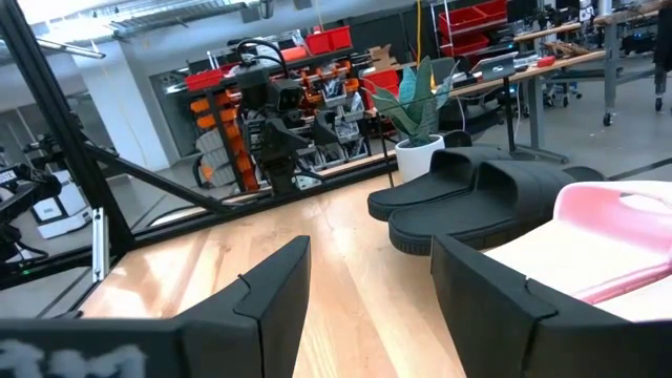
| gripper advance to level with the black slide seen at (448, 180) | 338 millimetres |
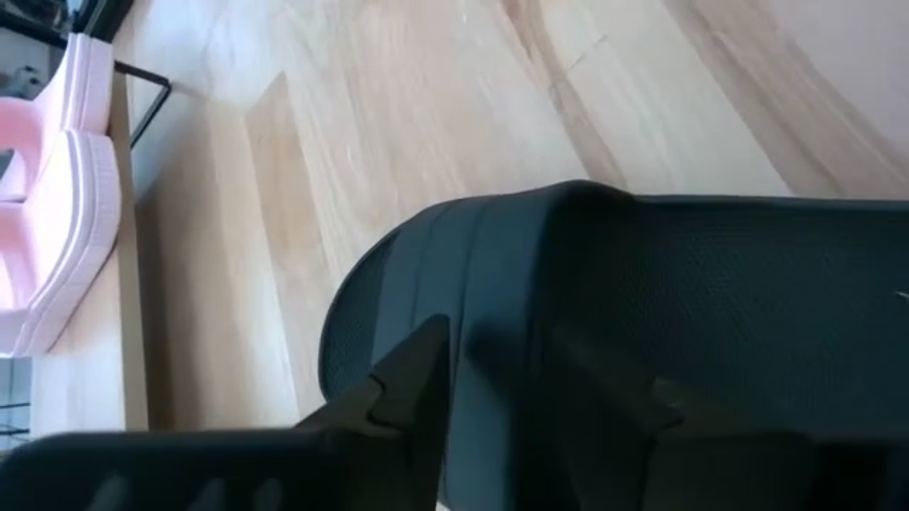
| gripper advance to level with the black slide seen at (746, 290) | 10 millimetres |
